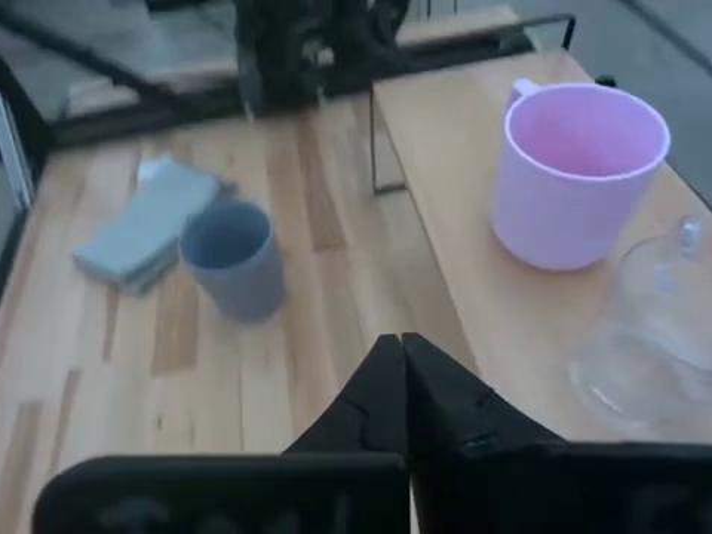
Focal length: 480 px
### Determine whether the cup at (674, 330) is positioned at a distance of less than 5in from the camera. True or false?
false

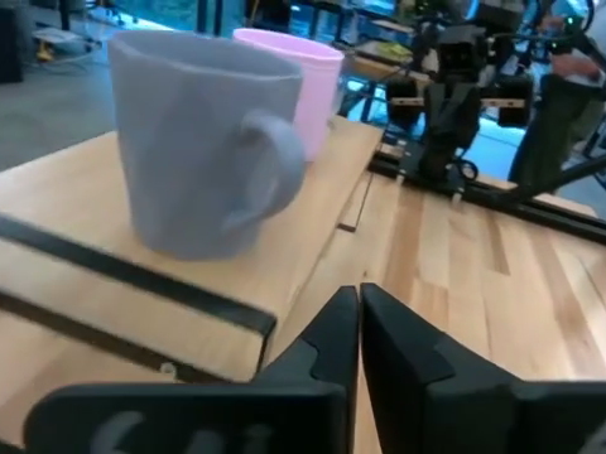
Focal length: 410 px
### Determine whether the spot at (362, 327) is positioned at a distance of less than 2in from the camera. True or false?
false

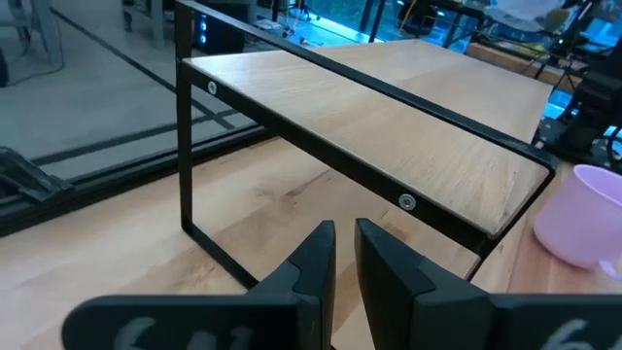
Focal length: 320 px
### Determine whether the shelf at (390, 126) is positioned at a distance of less than 4in from the camera. True or false?
false

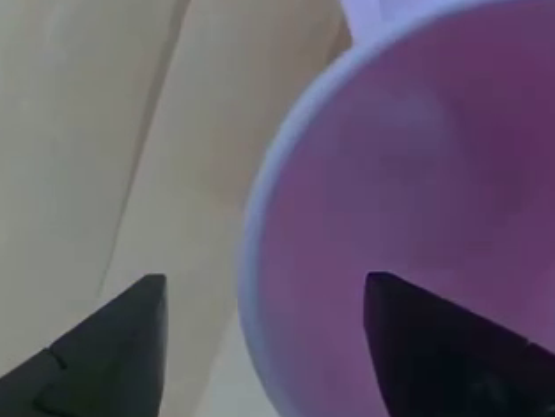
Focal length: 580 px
### Determine whether the spot at (155, 50) is positioned at a distance of less than 3in from the camera. True or false?
false

